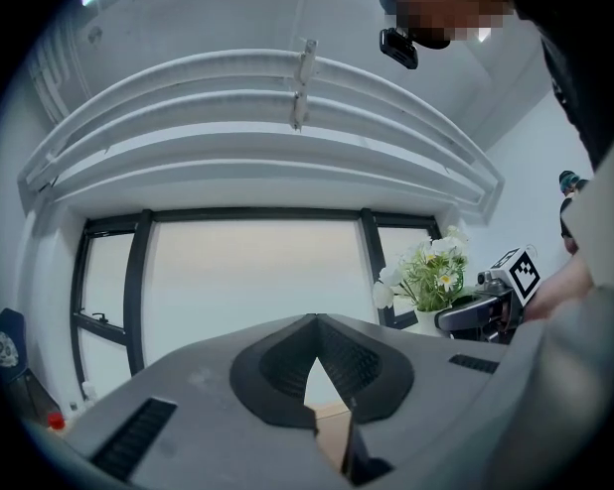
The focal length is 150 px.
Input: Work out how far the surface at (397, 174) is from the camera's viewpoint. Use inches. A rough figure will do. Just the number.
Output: 40
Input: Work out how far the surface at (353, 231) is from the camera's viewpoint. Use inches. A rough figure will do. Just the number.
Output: 44
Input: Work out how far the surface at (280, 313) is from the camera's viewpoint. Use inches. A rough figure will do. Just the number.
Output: 32
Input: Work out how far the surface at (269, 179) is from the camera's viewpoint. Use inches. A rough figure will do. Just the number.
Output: 29
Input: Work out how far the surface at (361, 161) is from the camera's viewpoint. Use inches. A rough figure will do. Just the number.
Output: 36
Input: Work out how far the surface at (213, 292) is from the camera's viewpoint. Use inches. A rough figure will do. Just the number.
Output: 31
